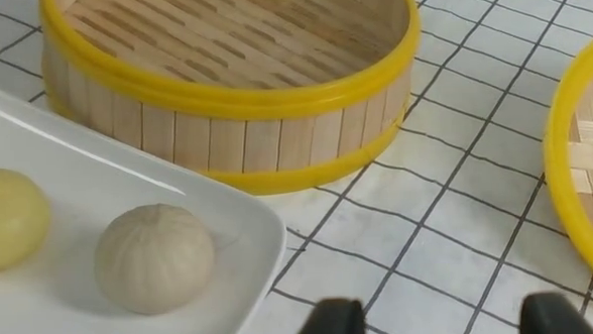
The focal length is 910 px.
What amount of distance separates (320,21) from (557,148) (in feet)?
0.639

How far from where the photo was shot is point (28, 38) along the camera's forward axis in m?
0.600

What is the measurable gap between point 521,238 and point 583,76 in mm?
105

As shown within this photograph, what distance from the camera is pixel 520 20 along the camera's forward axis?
2.243ft

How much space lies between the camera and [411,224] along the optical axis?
490 mm

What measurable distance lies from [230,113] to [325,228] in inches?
3.11

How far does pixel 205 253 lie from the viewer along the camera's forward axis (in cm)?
42.2

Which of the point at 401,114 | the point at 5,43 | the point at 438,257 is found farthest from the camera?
the point at 5,43

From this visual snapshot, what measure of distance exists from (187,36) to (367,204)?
0.162 meters

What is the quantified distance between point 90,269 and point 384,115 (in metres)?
0.181

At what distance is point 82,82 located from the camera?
494 millimetres

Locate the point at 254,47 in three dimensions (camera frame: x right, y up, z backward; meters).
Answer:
(-0.026, 0.074, -0.568)

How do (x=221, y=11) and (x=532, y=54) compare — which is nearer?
(x=221, y=11)

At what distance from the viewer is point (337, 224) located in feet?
1.598

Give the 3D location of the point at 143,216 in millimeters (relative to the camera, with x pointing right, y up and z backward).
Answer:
(-68, -22, -421)

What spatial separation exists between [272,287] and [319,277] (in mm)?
24

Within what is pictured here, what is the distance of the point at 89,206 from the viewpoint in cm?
47.2

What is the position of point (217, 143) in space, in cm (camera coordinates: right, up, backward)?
(-4.1, 1.2, -47.8)

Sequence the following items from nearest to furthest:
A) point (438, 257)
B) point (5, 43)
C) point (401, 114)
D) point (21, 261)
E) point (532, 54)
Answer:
point (21, 261)
point (438, 257)
point (401, 114)
point (5, 43)
point (532, 54)

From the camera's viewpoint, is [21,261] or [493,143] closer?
[21,261]

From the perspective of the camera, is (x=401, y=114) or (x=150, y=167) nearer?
(x=150, y=167)

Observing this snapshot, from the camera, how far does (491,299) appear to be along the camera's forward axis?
453mm

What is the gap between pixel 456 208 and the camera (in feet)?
1.653
